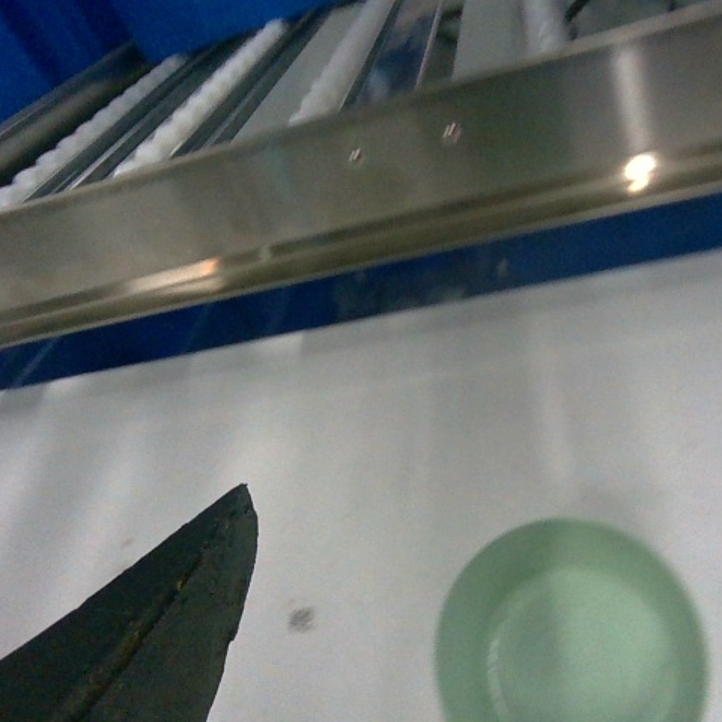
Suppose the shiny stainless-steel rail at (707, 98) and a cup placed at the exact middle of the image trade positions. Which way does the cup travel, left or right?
right

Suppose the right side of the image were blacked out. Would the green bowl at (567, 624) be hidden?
yes

